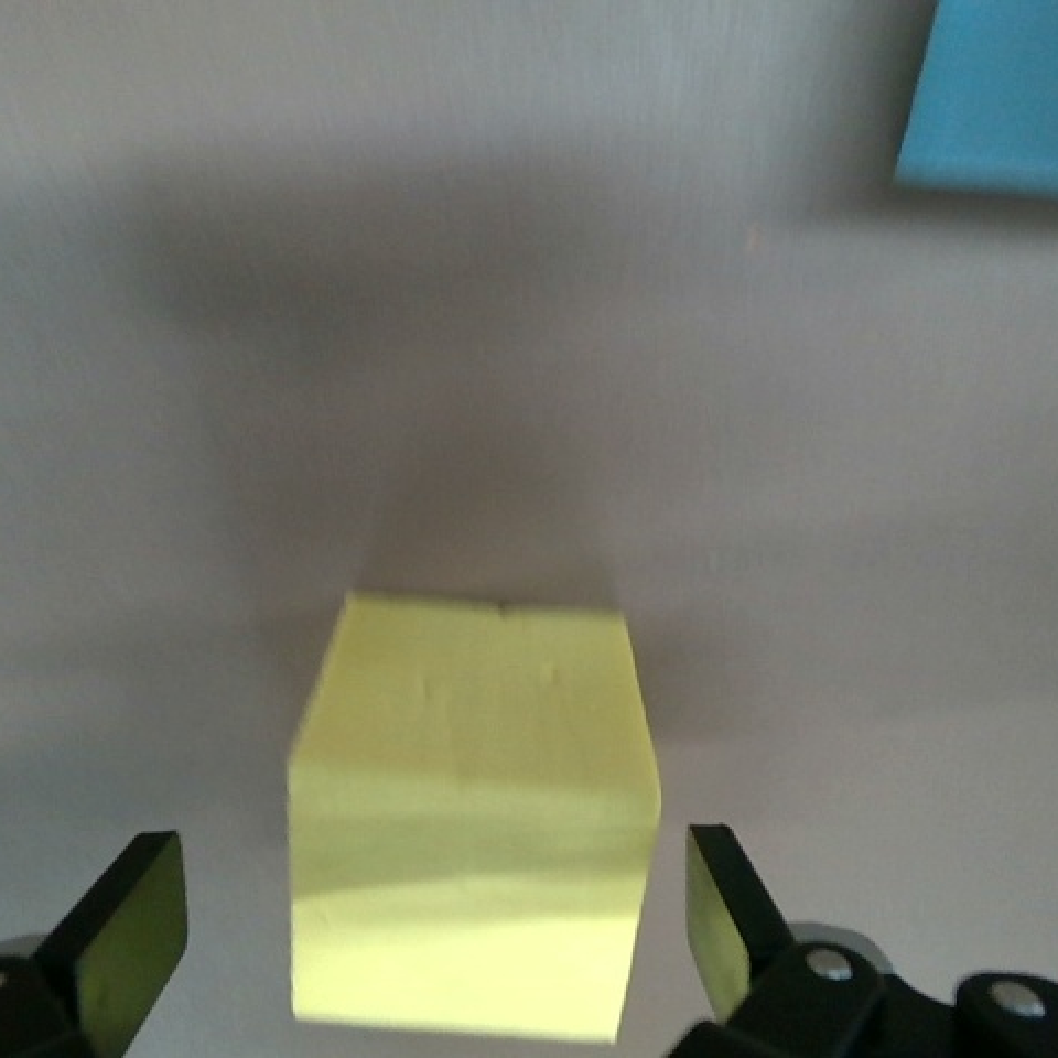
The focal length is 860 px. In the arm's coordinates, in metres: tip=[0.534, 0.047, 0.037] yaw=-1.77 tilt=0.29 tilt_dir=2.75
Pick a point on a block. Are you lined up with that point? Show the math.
Block: at (474, 776)
Going straight down, the gripper lands at: (436, 842)
Error right in the picture ≈ 0.009 m
Error up in the picture ≈ 0.025 m
Picture right, in the arm's axes = (cos(yaw), sin(yaw)) = (cos(-1.77), sin(-1.77)) = (-0.198, -0.980)
Picture up, in the arm's axes = (-sin(yaw), cos(yaw)) = (0.980, -0.198)
Move = error right × picture right + error up × picture up = 0.009 × (-0.198, -0.980) + 0.025 × (0.980, -0.198) = (0.023, -0.014) m
Target = tip + move = (0.534, 0.047) + (0.023, -0.014) = (0.557, 0.033) m
Length of the move = √(0.023² + (-0.014)²) = 0.027 m
Lined up (within 0.02 m)? 0.027 ≥ 0.02, so no
